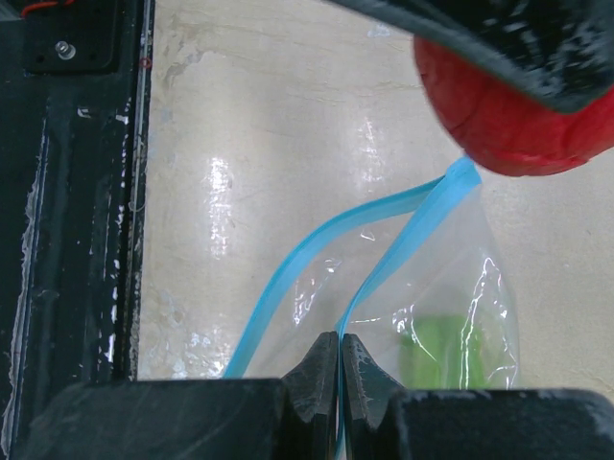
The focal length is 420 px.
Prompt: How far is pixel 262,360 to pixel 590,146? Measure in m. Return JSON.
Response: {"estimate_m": 0.241}

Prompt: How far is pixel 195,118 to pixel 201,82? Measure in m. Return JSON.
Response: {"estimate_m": 0.030}

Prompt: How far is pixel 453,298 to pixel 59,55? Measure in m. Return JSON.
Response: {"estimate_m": 0.346}

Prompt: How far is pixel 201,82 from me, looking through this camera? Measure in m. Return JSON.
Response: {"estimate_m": 0.331}

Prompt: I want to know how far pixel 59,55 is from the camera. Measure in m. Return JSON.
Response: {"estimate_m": 0.339}

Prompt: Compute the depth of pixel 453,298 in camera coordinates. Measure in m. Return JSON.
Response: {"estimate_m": 0.270}

